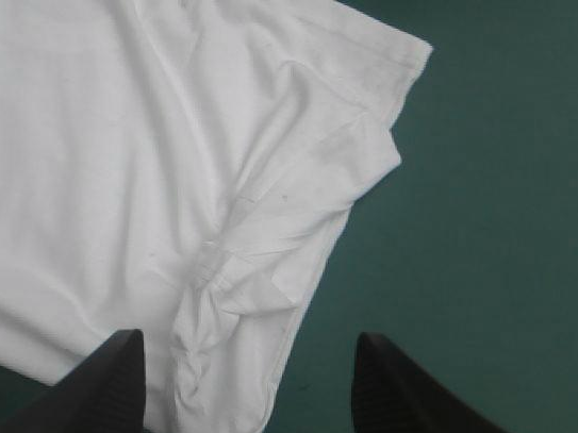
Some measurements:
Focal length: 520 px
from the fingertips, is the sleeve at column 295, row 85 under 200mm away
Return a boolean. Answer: false
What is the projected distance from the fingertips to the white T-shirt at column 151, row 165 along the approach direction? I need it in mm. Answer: approx. 239mm
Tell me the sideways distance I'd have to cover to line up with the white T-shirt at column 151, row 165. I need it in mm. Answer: left 63mm
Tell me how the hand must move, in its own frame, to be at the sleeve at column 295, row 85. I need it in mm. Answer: right 34mm, up 38mm, forward 276mm
